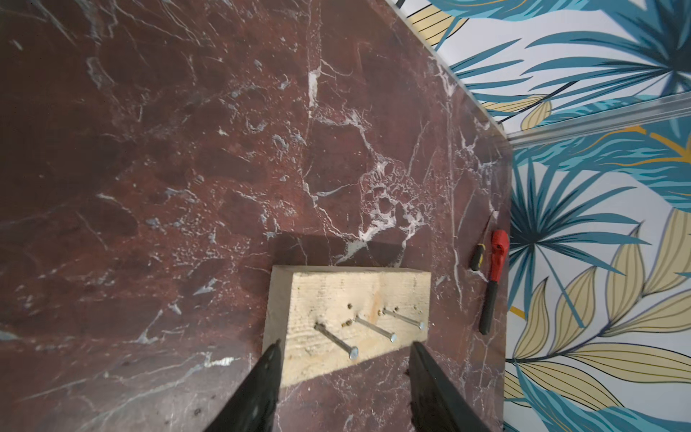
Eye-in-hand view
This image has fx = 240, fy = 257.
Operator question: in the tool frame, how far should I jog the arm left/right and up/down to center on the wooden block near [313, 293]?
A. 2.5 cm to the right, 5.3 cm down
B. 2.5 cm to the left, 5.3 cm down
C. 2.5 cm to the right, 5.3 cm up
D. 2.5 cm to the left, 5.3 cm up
B
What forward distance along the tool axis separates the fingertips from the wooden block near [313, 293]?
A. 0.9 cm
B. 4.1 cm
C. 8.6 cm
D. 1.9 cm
C
